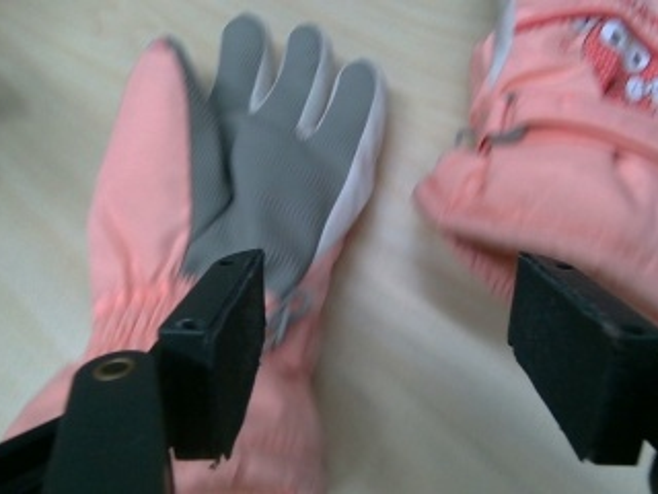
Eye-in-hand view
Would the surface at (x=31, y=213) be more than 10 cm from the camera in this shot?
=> yes
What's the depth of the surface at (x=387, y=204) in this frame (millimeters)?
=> 196 mm
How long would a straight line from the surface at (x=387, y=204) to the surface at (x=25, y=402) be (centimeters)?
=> 17.0 cm
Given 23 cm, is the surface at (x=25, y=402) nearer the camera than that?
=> yes
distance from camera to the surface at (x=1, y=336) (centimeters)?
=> 19.8 cm
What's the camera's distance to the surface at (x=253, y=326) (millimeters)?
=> 90 mm
